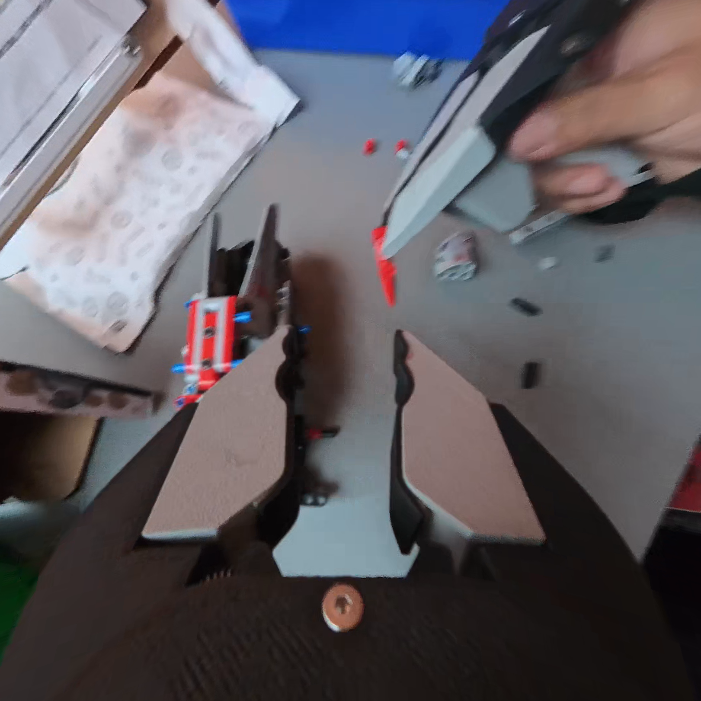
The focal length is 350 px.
1. What depth would a depth sensor at the camera report for pixel (337,75)? In centimetres, please. A rough figure will do.
35 centimetres
2. Depth-wise, how much farther is pixel (531,133) than pixel (509,492)? In centimetres, please. A rough figure will do.
8 centimetres
3. Distance from pixel (626,149) to pixel (72,468)? In centimetres, please. A rough figure will do.
41 centimetres
4. What's the camera's distance to pixel (72,468)? In centimetres, please. A rough figure will do.
26 centimetres
5. depth of pixel (658,337) relative to pixel (626,149), how much more
In centimetres, please. A rough figure will do.
4 centimetres
6. need distance pixel (509,492) to pixel (337,75)
In centimetres, please. A rough figure will do.
40 centimetres
